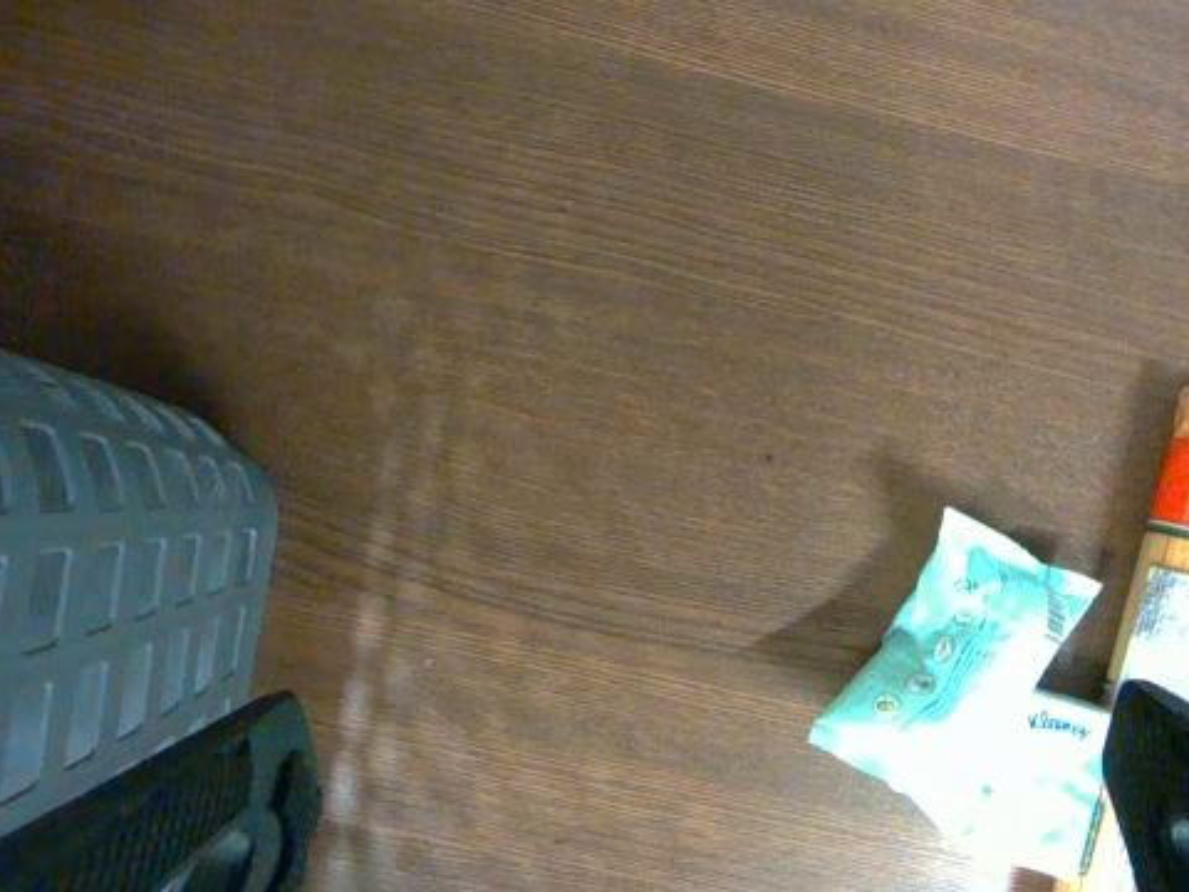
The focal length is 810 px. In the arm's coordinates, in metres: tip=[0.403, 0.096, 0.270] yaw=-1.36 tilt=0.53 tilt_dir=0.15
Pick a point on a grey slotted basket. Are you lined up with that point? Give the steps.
Grey slotted basket: pixel (100, 516)
Spot straight below the gripper: (692, 564)
Gap right in the picture ≈ -0.169 m
Gap up in the picture ≈ 0.023 m
Picture right, in the arm's axes = (cos(yaw), sin(yaw)) = (cos(-1.36), sin(-1.36)) = (0.209, -0.978)
Picture up, in the arm's axes = (-sin(yaw), cos(yaw)) = (0.978, 0.209)
Move = gap right × picture right + gap up × picture up = -0.169 × (0.209, -0.978) + 0.023 × (0.978, 0.209) = (-0.013, 0.170) m
Target = tip + move = (0.403, 0.096) + (-0.013, 0.170) = (0.390, 0.266) m
Length of the move = √((-0.013)² + 0.170²) = 0.170 m
Lined up (within 0.02 m)? 0.170 ≥ 0.02, so no
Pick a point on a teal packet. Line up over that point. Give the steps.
Teal packet: pixel (925, 719)
Spot straight below the gripper: (692, 564)
Gap right in the picture ≈ 0.097 m
Gap up in the picture ≈ -0.062 m
Picture right, in the arm's axes = (cos(yaw), sin(yaw)) = (cos(-1.36), sin(-1.36)) = (0.209, -0.978)
Picture up, in the arm's axes = (-sin(yaw), cos(yaw)) = (0.978, 0.209)
Move = gap right × picture right + gap up × picture up = 0.097 × (0.209, -0.978) + (-0.062) × (0.978, 0.209) = (-0.040, -0.108) m
Target = tip + move = (0.403, 0.096) + (-0.040, -0.108) = (0.363, -0.012) m
Length of the move = √((-0.040)² + (-0.108)²) = 0.115 m
Already lined up (within 0.02 m)? 0.115 ≥ 0.02, so no
